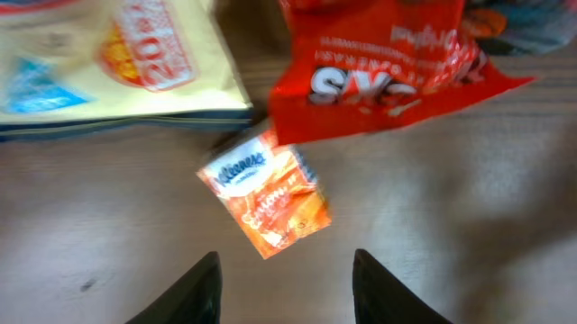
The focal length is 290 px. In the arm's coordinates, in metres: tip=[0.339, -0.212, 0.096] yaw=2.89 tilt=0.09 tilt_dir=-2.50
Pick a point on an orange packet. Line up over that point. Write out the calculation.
Orange packet: pixel (259, 176)
Going straight down, the gripper lands at: (280, 171)
Gap right in the picture ≈ -0.012 m
Gap up in the picture ≈ -0.003 m
Picture right, in the arm's axes = (cos(yaw), sin(yaw)) = (cos(2.89), sin(2.89)) = (-0.969, 0.249)
Picture up, in the arm's axes = (-sin(yaw), cos(yaw)) = (-0.249, -0.969)
Move = gap right × picture right + gap up × picture up = -0.012 × (-0.969, 0.249) + (-0.003) × (-0.249, -0.969) = (0.012, 0.000) m
Target = tip + move = (0.339, -0.212) + (0.012, 0.000) = (0.351, -0.212) m
Length of the move = √(0.012² + 0.000²) = 0.012 m
Lined up before moving (within 0.02 m)? 0.012 < 0.02, so yes
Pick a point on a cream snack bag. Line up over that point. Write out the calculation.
Cream snack bag: pixel (157, 73)
Going straight down, the gripper lands at: (280, 171)
Gap right in the picture ≈ -0.054 m
Gap up in the picture ≈ 0.054 m
Picture right, in the arm's axes = (cos(yaw), sin(yaw)) = (cos(2.89), sin(2.89)) = (-0.969, 0.249)
Picture up, in the arm's axes = (-sin(yaw), cos(yaw)) = (-0.249, -0.969)
Move = gap right × picture right + gap up × picture up = -0.054 × (-0.969, 0.249) + 0.054 × (-0.249, -0.969) = (0.039, -0.066) m
Target = tip + move = (0.339, -0.212) + (0.039, -0.066) = (0.378, -0.278) m
Length of the move = √(0.039² + (-0.066)²) = 0.077 m
Lined up before moving (within 0.02 m)? 0.077 ≥ 0.02, so no
